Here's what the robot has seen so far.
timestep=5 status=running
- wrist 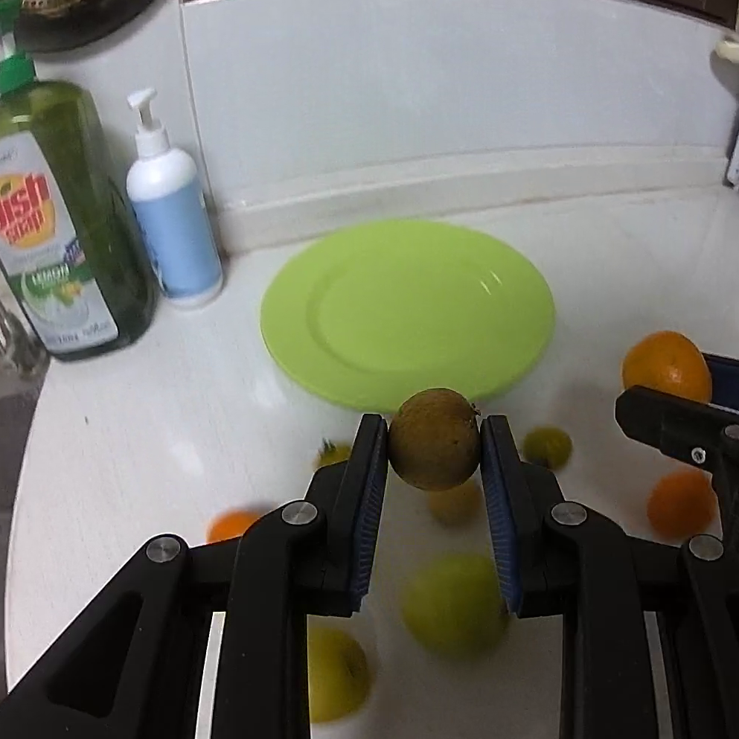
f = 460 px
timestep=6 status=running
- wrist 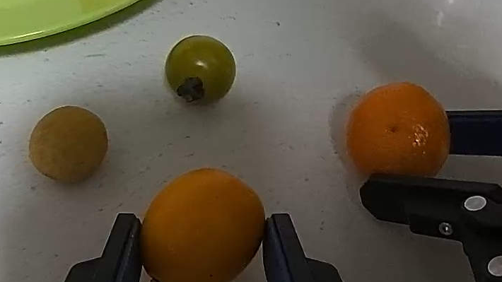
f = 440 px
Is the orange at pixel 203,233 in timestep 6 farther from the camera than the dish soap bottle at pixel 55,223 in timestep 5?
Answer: No
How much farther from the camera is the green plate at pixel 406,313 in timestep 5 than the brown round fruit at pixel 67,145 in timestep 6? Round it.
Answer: 21 cm
